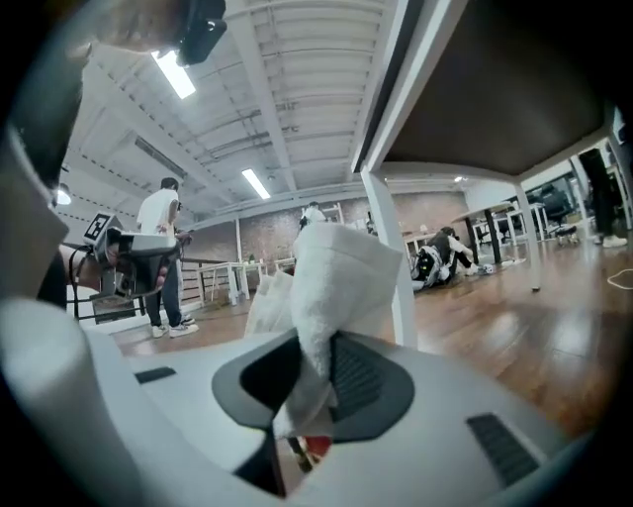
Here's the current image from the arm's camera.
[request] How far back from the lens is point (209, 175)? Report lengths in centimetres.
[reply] The camera is 285.2 cm from point (209, 175).
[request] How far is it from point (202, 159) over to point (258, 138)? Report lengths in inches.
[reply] It's about 52.8 in.
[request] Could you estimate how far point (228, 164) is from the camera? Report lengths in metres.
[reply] Point (228, 164) sits about 2.850 m away.
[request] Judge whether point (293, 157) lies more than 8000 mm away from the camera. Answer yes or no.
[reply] No.
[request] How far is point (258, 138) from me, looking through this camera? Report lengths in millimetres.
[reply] Close to 2390 mm.
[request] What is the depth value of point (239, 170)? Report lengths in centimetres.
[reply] 314.8 cm or so.
